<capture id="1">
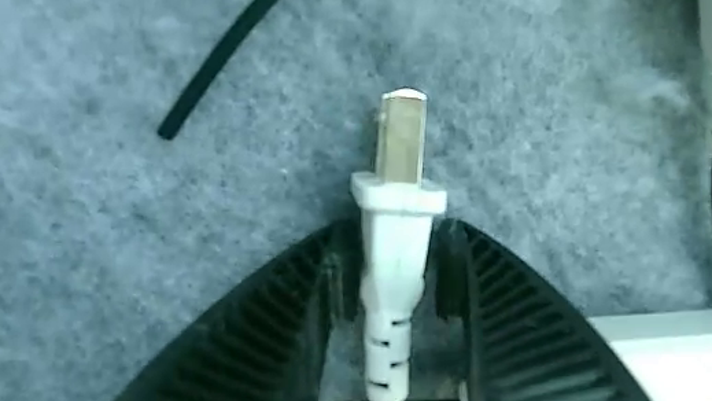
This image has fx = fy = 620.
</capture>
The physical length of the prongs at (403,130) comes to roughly 1.6 cm.
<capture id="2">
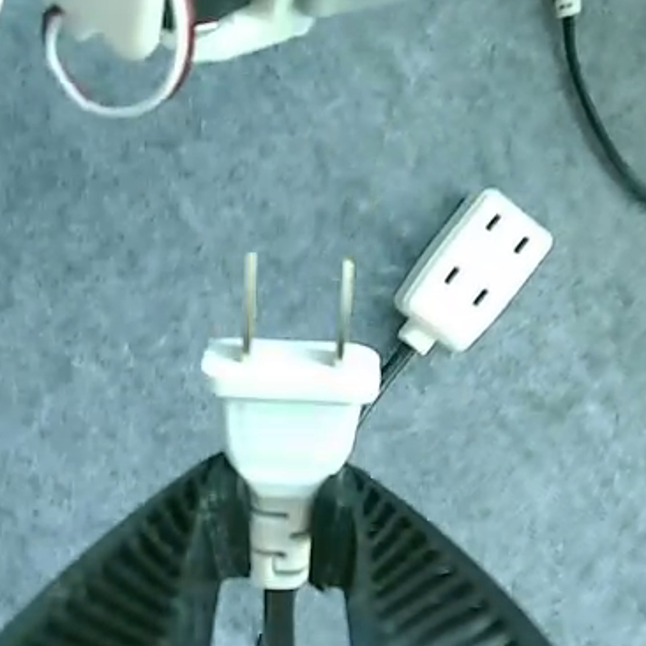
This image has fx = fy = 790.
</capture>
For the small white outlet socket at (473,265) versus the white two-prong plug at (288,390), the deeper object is the small white outlet socket.
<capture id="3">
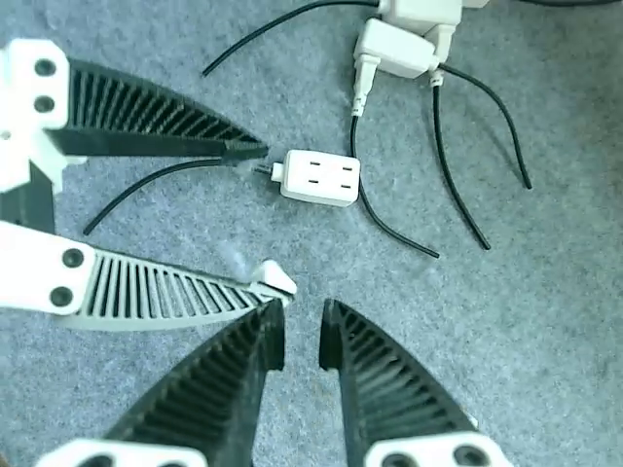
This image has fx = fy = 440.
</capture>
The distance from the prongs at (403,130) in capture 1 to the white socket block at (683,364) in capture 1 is 6.2 cm.
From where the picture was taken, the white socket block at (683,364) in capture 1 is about 10.6 cm away.
